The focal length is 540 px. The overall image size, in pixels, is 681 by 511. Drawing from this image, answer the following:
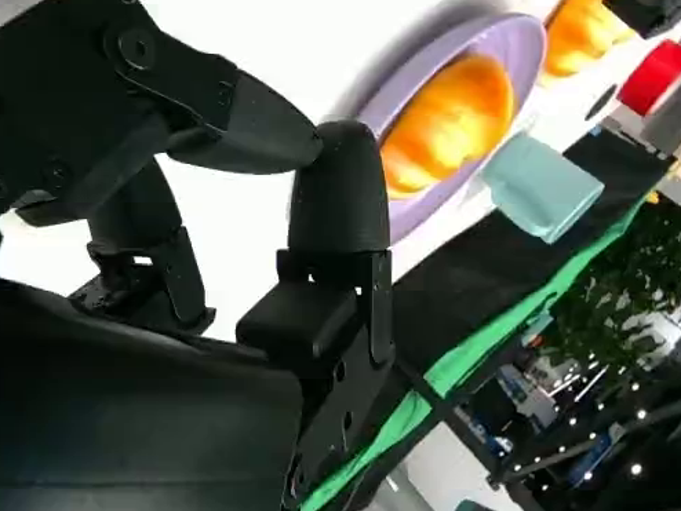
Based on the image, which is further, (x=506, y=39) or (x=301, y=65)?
(x=506, y=39)

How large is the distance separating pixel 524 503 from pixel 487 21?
76.9 centimetres

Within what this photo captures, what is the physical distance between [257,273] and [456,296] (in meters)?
0.696

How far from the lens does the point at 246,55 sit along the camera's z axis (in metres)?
0.207

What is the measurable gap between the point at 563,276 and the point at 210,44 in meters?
1.058

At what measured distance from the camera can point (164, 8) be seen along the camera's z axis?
0.549 feet

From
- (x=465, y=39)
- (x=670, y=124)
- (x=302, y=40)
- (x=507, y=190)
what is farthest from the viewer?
(x=670, y=124)

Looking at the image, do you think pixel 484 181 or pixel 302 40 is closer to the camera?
pixel 302 40

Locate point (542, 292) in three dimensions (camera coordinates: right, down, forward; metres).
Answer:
(0.390, 0.072, 1.067)

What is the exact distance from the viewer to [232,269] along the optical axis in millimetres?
335

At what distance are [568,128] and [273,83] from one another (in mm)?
582

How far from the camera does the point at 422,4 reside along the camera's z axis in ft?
0.873

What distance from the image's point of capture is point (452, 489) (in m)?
1.677

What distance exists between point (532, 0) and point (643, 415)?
5.946 meters

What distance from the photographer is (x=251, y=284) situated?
37.1cm

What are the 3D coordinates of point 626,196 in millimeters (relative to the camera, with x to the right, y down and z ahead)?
(556, -116, 1075)

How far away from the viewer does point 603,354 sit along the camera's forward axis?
424.7 cm

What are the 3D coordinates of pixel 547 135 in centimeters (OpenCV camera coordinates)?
(24.7, -14.4, 65.5)

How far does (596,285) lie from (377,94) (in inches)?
168.33

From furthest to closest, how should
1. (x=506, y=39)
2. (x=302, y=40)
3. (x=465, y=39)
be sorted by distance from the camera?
(x=506, y=39) → (x=465, y=39) → (x=302, y=40)

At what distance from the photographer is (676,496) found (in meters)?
5.234

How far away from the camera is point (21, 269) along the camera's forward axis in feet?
0.677

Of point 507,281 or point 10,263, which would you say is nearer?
point 10,263
